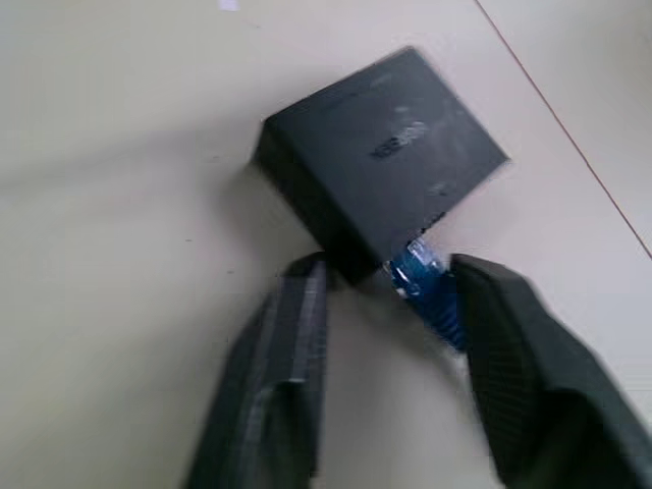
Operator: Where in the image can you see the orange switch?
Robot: No orange switch in view, so I can't say.
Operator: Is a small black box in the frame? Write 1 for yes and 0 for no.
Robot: 1
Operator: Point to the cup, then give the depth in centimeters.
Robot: I can't find the cup in this picture.
